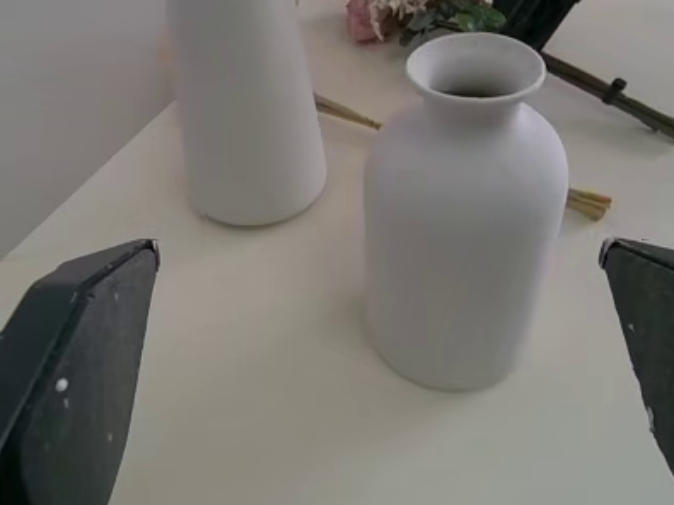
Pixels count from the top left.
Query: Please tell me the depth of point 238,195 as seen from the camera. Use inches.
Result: 14.2 inches
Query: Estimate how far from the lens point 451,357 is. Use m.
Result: 0.283 metres
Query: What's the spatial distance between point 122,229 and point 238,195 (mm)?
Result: 76 millimetres
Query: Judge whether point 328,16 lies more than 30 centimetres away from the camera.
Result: Yes
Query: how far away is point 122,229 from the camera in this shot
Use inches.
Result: 15.1 inches
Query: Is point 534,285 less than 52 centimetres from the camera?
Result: Yes
